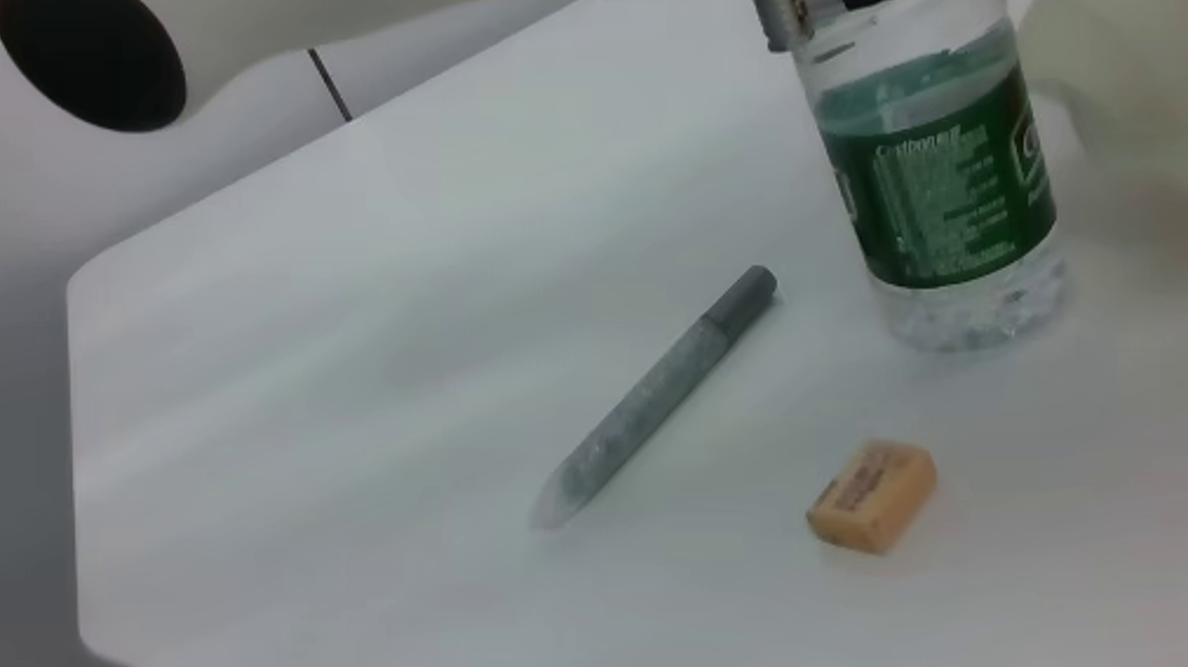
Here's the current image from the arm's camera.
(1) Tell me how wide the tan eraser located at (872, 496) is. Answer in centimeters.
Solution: 2.4 cm.
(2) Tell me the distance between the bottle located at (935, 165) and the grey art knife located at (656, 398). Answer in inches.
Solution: 4.9 in.
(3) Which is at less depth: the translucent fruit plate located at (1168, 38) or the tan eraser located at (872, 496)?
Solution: The tan eraser.
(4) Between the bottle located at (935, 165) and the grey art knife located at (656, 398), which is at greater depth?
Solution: The grey art knife.
